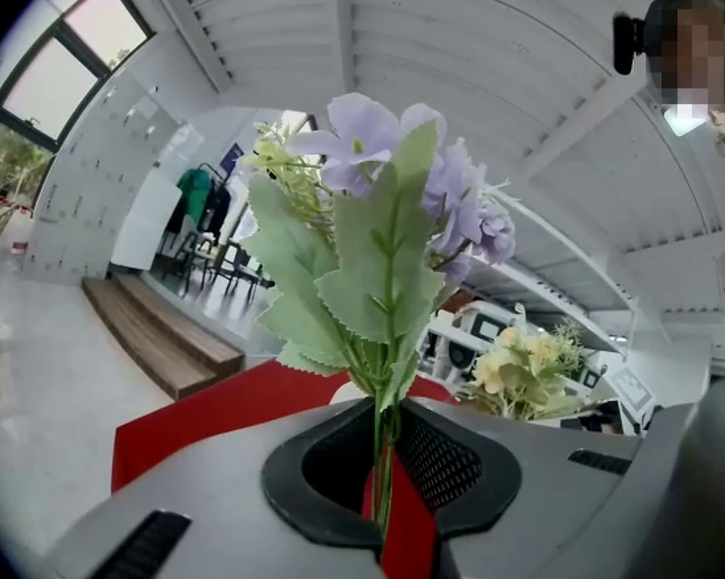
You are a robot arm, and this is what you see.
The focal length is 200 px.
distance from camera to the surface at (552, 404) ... 0.156 m.
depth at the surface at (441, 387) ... 0.783 m.
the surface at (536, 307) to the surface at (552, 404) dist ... 1.383 m.
